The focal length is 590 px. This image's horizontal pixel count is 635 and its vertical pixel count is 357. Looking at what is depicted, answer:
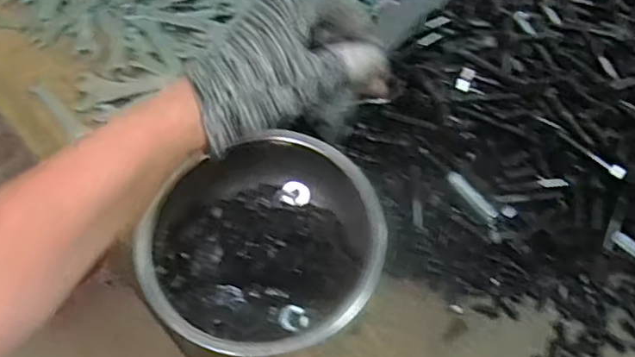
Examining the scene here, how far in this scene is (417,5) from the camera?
0.544 meters

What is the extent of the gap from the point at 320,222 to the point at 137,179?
0.195 metres

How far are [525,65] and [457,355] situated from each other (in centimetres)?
24.9

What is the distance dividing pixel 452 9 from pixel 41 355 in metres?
0.843

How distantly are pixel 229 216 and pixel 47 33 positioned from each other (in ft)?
0.887

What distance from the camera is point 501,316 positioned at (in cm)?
45.3

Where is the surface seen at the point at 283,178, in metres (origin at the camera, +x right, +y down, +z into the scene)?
(-0.028, 0.000, 0.501)

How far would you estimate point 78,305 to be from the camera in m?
1.006

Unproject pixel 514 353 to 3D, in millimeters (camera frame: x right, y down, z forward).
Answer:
(147, 131, 440)

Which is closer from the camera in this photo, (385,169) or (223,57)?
(223,57)

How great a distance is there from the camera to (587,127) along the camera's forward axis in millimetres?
472

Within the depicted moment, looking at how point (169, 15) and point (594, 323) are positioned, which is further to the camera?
point (169, 15)

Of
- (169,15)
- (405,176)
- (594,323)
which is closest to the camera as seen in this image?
(594,323)

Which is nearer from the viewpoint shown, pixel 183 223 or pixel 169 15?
pixel 183 223

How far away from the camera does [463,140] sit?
0.494 metres

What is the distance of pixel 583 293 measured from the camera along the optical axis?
0.453 m

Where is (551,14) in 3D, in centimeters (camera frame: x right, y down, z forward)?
(21.8, -15.3, 54.5)

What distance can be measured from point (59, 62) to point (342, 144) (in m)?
0.285

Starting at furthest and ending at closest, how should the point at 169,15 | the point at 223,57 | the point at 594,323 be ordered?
the point at 169,15, the point at 594,323, the point at 223,57

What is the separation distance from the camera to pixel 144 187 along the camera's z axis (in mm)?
324

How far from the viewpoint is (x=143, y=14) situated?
0.603m

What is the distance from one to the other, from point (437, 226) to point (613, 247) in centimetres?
13.8

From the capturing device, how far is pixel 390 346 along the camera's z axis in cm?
44.7
